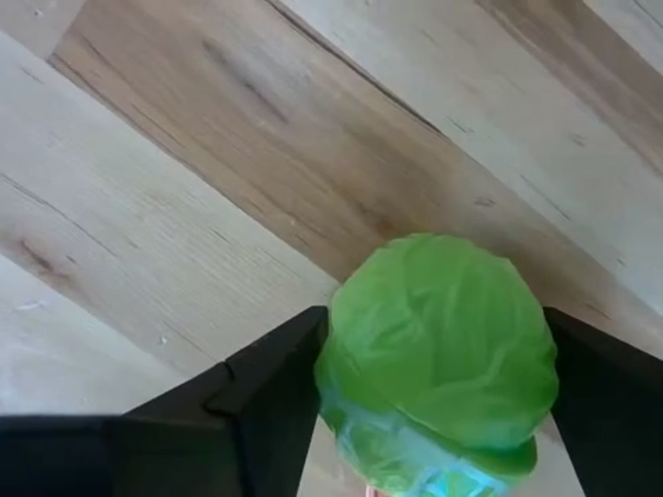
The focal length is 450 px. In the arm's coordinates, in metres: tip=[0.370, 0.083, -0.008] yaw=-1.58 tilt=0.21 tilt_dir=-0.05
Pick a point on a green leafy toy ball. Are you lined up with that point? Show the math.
Green leafy toy ball: at (435, 362)
Where the gripper would land: (441, 330)
Gap right in the picture: about -0.004 m
Gap up in the picture: about 0.004 m
Picture right, in the arm's axes = (cos(yaw), sin(yaw)) = (cos(-1.58), sin(-1.58)) = (-0.009, -1.000)
Picture up, in the arm's axes = (-sin(yaw), cos(yaw)) = (1.000, -0.009)
Move = gap right * picture right + gap up * picture up = -0.004 * (-0.009, -1.000) + 0.004 * (1.000, -0.009) = (0.004, 0.004) m
New position = tip + move = (0.370, 0.083) + (0.004, 0.004) = (0.374, 0.087) m
Distance to move = sqrt(0.004^2 + 0.004^2) = 0.006 m
Lined up (within 0.02 m)? 0.006 < 0.02, so yes
